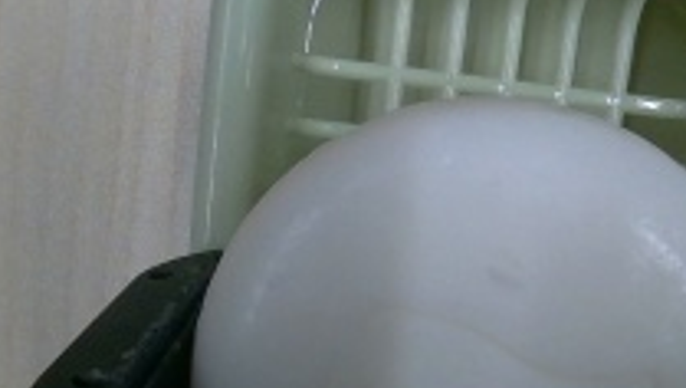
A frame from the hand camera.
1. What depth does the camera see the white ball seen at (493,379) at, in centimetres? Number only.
6.5
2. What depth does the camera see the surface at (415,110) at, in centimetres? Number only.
7.4
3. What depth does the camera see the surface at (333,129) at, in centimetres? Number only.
11.7
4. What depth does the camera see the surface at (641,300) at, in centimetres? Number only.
6.4
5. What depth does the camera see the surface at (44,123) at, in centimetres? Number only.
13.9
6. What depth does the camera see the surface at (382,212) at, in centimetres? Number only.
6.8
